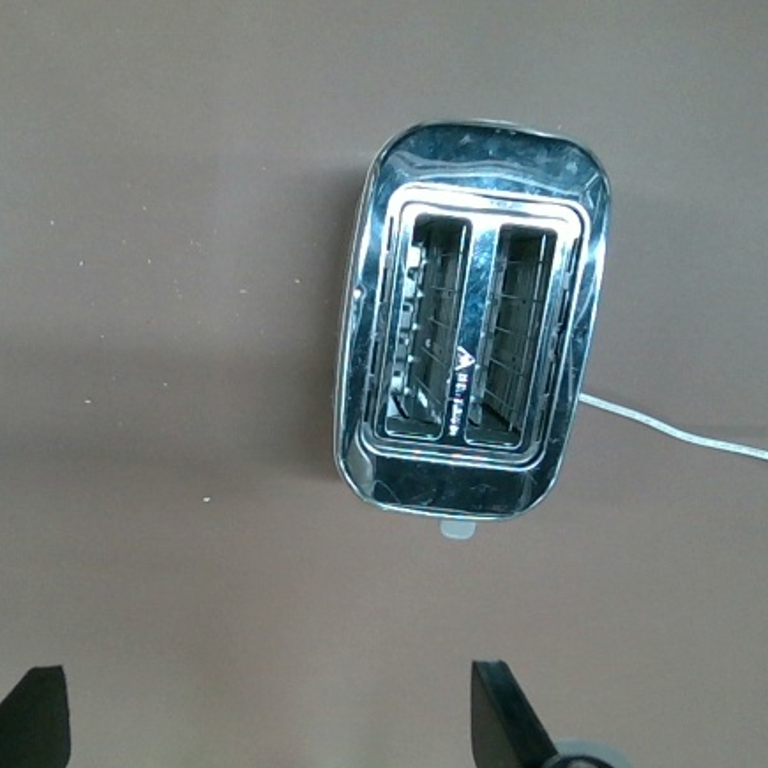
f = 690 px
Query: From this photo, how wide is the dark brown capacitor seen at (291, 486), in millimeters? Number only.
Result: No dark brown capacitor visible
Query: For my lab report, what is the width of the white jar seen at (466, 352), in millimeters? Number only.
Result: No white jar in view
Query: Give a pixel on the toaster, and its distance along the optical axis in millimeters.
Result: (468, 345), 427 mm
